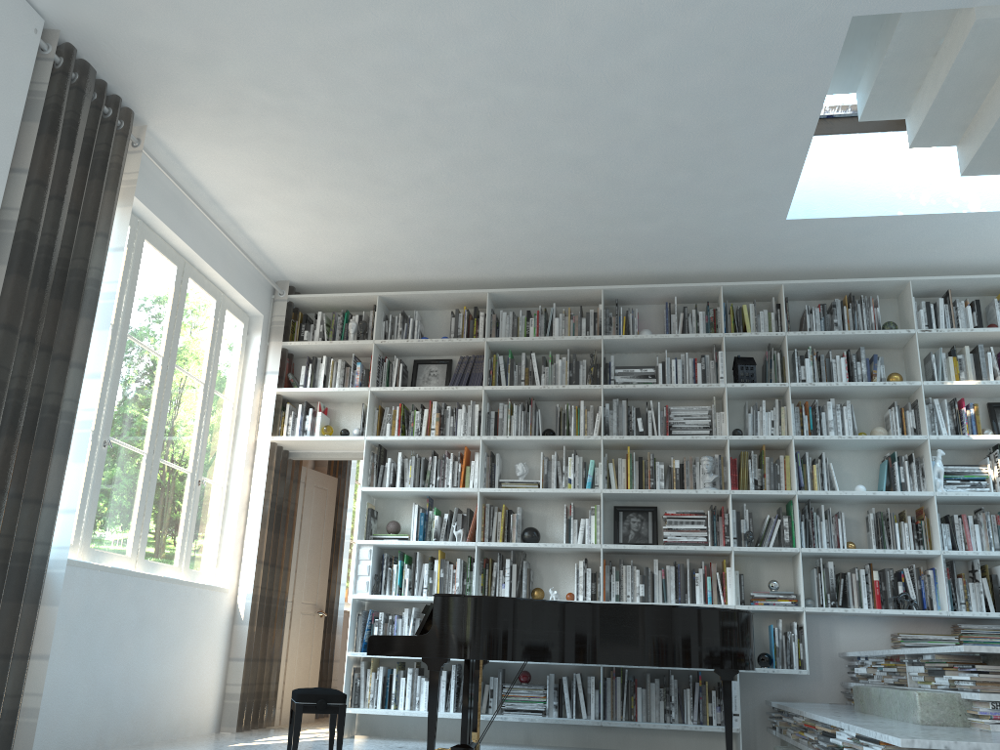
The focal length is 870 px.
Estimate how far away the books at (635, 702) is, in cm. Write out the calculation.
Opposite edges: (635, 680), (635, 721)
Physical span ≈ 26.2 cm
Apparent span = 721 - 680 = 41 px
Distance = focal length * physical span / apparent span = 870 * 26.2 / 41 = 556.0 cm
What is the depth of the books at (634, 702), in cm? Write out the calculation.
Opposite edges: (634, 677), (633, 721)
Physical span ≈ 28.4 cm
Apparent span = sqrt((634 - 633)^2 + (721 - 677)^2) = 44 px
Distance = focal length * physical span / apparent span = 870 * 28.4 / 44 = 561.5 cm
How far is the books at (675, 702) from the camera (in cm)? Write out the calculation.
Opposite edges: (673, 675), (674, 722)
Physical span ≈ 30.4 cm
Apparent span = sqrt((674 - 673)^2 + (722 - 675)^2) = 47 px
Distance = focal length * physical span / apparent span = 870 * 30.4 / 47 = 562.7 cm
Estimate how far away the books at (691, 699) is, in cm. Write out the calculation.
Opposite edges: (691, 675), (690, 724)
Physical span ≈ 31.7 cm
Apparent span = sqrt((691 - 690)^2 + (724 - 675)^2) = 49 px
Distance = focal length * physical span / apparent span = 870 * 31.7 / 49 = 562.8 cm
